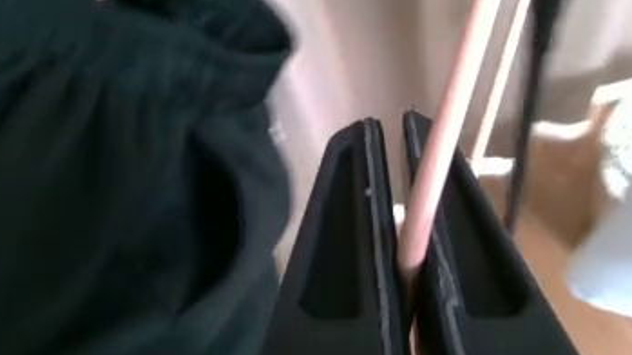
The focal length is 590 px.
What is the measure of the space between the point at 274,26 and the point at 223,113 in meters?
0.07

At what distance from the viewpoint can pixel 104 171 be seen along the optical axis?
268mm

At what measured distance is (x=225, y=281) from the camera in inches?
12.23

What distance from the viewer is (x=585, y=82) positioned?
1267mm

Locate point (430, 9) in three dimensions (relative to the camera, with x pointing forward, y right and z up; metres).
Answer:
(0.841, 0.164, 0.240)

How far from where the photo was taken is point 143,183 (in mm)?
280

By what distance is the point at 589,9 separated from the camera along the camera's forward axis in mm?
1053

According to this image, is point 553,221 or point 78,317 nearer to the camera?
point 78,317

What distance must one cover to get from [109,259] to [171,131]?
7.0cm

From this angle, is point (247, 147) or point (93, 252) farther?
point (247, 147)

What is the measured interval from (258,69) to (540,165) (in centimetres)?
115.3

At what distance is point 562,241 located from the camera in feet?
4.07

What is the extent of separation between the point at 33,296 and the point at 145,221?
0.193 ft

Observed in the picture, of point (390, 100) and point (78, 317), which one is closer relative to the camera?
point (78, 317)

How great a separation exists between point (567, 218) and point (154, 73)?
1.17 meters

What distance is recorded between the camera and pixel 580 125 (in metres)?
1.38

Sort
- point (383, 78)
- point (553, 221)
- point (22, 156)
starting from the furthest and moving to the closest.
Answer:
point (553, 221)
point (383, 78)
point (22, 156)

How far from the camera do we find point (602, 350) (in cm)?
110.9

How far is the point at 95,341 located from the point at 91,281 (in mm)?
25

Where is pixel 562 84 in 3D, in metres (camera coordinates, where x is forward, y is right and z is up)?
(1.218, 0.517, 0.196)

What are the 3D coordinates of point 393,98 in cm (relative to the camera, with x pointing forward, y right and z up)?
(96.3, 12.8, 12.9)

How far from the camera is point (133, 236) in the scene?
0.27m

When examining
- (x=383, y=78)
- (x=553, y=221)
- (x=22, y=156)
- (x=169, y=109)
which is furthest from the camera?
(x=553, y=221)
